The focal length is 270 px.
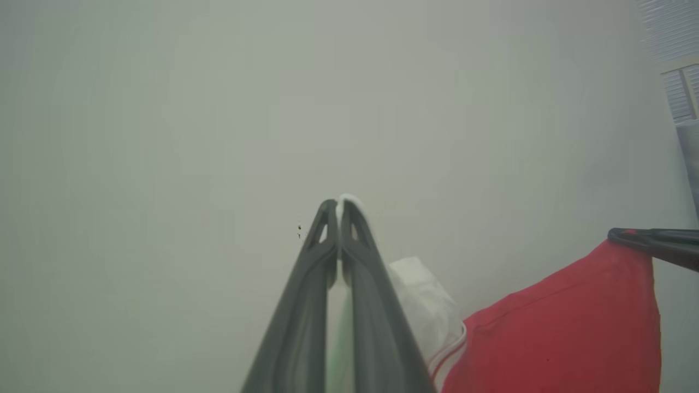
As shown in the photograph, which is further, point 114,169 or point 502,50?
point 502,50

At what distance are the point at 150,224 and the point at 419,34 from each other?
46.6 cm

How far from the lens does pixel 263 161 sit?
1.217 feet

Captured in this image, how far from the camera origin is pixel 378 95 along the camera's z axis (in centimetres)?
40.2

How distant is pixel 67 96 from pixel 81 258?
8.10 inches

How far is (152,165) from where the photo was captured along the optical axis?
1.099 ft

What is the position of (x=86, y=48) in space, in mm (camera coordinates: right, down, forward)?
(-333, -176, 317)

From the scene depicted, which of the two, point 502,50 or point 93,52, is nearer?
point 93,52

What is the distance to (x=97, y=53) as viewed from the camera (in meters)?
0.317

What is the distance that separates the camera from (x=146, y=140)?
33.3cm

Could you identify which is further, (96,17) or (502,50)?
(502,50)

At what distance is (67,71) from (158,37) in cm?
12.5

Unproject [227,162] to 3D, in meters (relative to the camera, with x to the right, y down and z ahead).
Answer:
(-0.165, -0.033, 0.362)

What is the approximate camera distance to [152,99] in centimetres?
33.1

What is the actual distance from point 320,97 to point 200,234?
25.2 cm

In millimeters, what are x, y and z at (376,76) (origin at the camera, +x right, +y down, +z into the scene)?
(41, -167, 399)

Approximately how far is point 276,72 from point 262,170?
0.136 m

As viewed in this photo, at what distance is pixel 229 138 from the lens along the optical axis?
35.9cm

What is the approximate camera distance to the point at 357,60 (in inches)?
15.40

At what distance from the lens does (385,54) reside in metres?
0.398

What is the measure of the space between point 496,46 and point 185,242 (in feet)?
1.780
